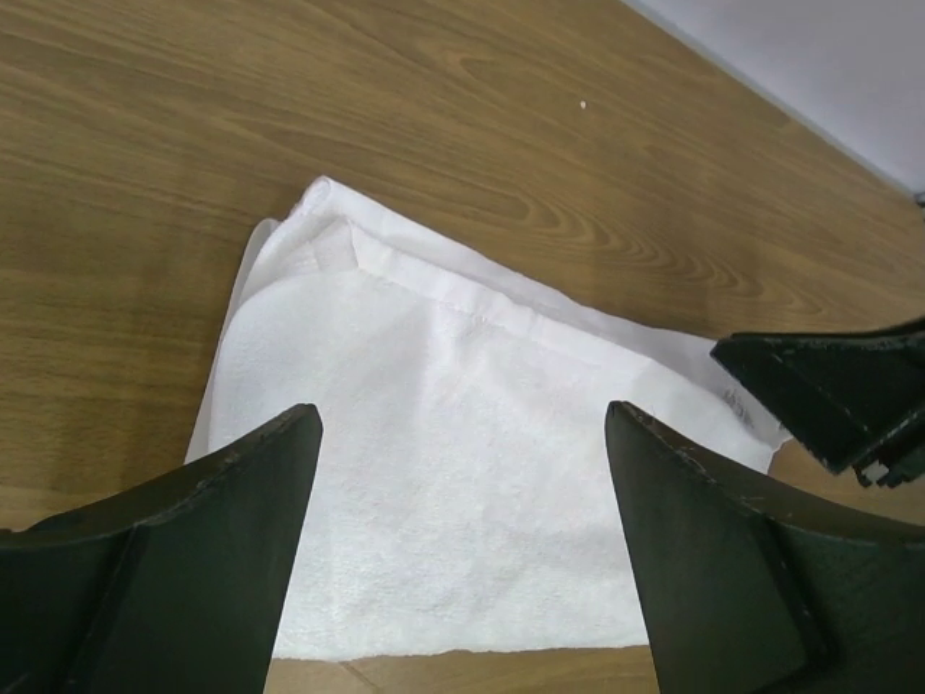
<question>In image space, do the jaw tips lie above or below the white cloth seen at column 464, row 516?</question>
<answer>Above.</answer>
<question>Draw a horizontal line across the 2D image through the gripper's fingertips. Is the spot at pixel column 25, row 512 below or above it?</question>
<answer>Below.</answer>
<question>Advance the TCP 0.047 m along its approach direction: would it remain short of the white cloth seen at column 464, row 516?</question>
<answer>No.</answer>
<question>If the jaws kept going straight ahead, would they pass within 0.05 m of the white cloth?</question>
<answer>No.</answer>
